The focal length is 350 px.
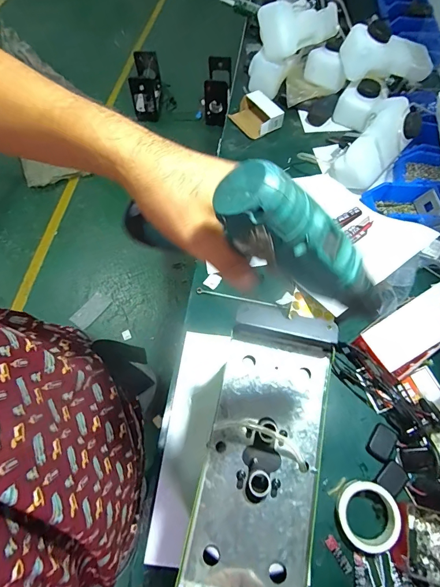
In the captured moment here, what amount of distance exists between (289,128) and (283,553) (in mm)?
1077

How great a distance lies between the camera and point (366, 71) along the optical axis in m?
0.94

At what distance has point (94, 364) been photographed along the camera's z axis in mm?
403

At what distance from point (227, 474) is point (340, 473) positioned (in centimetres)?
31.8

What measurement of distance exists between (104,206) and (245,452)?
1616 mm

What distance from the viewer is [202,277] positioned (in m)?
0.84

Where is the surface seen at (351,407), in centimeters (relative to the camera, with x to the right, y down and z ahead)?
(26.9, 22.9, 72.1)

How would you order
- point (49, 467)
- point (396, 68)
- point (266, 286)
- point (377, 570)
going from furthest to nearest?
point (396, 68)
point (266, 286)
point (377, 570)
point (49, 467)

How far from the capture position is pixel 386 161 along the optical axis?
92.5 centimetres

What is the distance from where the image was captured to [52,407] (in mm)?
309

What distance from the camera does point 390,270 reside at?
69.1 cm

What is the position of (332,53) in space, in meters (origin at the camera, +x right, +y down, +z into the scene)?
(0.348, -0.745, 1.013)

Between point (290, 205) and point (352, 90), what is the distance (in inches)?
42.09

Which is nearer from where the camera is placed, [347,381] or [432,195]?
[347,381]

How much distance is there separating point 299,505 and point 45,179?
1.92 m

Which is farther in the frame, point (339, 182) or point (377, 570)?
point (339, 182)

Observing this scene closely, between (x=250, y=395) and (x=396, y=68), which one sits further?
(x=396, y=68)

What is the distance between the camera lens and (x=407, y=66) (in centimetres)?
93.8

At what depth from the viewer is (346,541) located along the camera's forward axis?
61.7 centimetres

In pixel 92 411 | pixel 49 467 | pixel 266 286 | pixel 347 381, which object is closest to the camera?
pixel 49 467

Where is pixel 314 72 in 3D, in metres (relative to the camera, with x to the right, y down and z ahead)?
(0.306, -0.713, 1.059)

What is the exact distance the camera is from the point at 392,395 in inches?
26.66

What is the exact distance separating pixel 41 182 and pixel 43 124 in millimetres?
1860
